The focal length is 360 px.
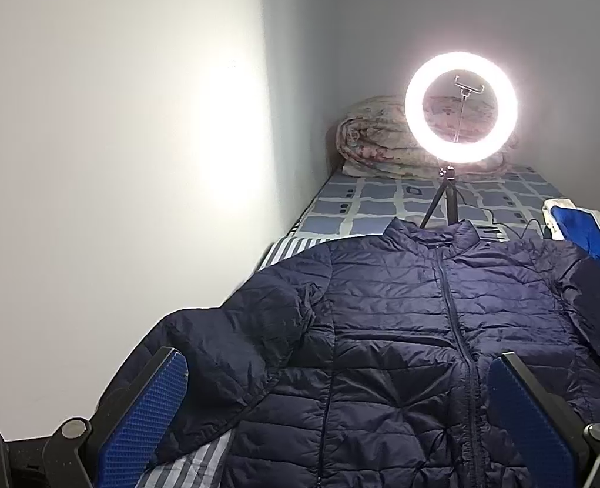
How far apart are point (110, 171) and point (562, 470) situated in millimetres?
475

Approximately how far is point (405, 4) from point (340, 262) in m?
1.548

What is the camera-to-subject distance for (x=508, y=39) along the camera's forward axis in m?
1.452

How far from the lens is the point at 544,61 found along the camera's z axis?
4.709ft

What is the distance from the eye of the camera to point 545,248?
0.686 metres

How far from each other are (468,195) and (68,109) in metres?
1.353

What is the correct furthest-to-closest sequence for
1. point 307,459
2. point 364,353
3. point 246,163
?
point 246,163 > point 364,353 > point 307,459

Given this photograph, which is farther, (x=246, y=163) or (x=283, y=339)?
(x=246, y=163)

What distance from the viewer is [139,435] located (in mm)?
81

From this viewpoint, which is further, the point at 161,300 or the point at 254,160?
the point at 254,160

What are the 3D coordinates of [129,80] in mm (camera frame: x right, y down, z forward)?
(-224, -210, 398)

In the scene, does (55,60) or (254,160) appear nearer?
(55,60)

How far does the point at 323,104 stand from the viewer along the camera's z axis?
144.2 cm

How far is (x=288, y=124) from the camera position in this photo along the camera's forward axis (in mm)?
1039

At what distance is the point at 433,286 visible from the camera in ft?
2.272

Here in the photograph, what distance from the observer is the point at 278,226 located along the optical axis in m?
1.040

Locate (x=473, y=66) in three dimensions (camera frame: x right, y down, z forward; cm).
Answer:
(39.4, -42.2, 70.2)

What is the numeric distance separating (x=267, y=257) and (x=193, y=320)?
371 millimetres

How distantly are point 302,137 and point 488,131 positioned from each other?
0.622 m

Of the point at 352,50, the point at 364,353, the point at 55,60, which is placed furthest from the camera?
the point at 352,50

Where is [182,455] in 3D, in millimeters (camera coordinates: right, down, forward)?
(-163, 276, 404)

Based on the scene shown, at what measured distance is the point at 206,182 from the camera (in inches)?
25.03

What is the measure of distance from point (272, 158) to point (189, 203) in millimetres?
409
